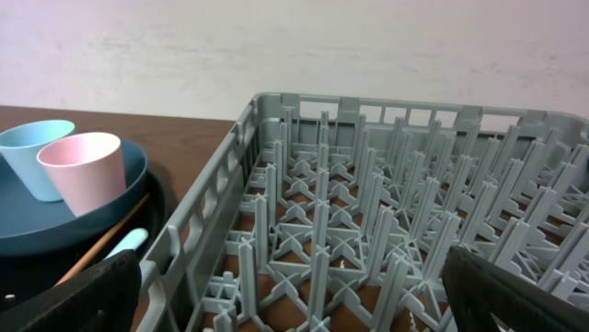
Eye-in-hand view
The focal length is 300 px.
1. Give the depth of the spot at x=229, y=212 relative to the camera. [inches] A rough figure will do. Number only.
12
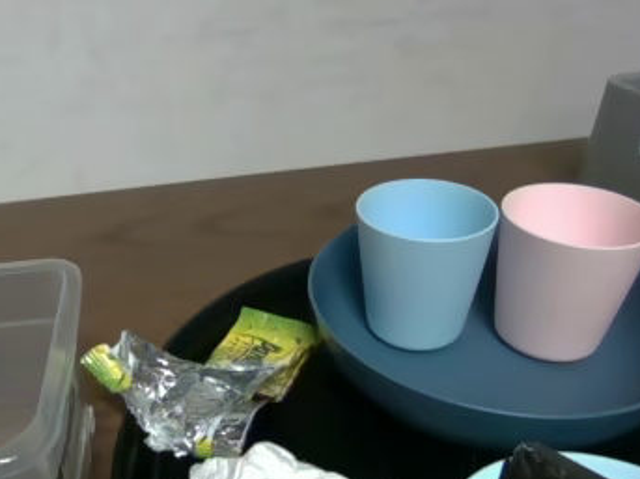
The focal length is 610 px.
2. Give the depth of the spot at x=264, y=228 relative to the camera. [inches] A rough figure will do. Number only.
20
